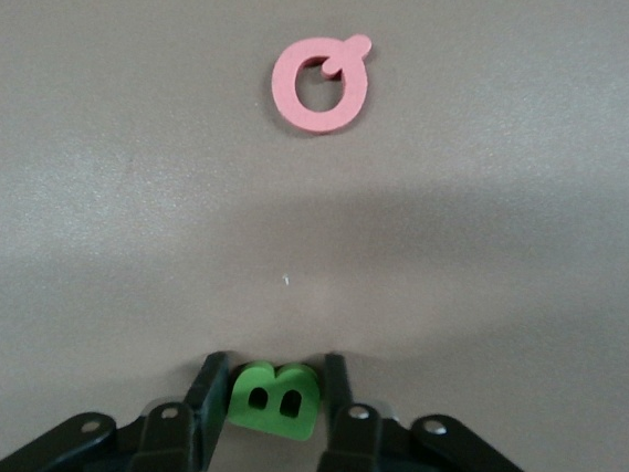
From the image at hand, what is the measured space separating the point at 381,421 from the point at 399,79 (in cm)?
11.5

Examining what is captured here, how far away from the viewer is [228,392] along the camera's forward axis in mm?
157

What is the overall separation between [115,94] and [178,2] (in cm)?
4.0

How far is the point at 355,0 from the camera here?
0.15 meters

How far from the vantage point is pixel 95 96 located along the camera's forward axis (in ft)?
0.50

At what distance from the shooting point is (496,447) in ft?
0.54

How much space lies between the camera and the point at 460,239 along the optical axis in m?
0.16

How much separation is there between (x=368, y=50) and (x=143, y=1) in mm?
83

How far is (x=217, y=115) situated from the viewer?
0.505 feet

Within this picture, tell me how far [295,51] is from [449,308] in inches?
4.25

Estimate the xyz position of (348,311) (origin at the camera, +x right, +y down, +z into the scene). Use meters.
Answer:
(0.013, 0.028, 0.160)

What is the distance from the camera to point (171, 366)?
6.25 inches

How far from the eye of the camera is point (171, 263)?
157mm

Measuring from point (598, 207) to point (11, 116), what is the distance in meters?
0.22

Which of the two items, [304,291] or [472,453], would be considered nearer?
[472,453]

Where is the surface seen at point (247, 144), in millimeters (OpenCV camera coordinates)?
(-25, -33, 155)

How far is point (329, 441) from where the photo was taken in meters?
0.11

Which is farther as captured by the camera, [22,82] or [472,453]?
[22,82]

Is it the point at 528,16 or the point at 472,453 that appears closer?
the point at 472,453

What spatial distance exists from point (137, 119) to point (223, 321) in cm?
8.0

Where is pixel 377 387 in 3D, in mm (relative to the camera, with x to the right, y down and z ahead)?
(24, 57, 162)
